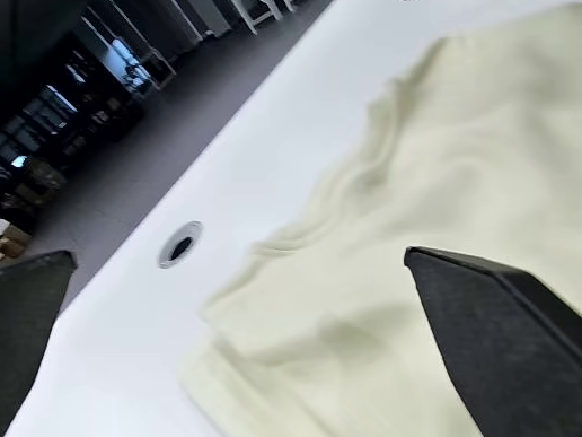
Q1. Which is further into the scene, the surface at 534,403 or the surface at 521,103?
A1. the surface at 521,103

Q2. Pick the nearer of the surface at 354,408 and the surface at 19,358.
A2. the surface at 19,358

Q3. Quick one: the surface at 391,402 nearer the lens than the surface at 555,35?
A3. yes

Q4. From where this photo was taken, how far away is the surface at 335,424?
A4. 15.1 centimetres

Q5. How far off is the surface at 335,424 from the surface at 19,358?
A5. 13.3 centimetres

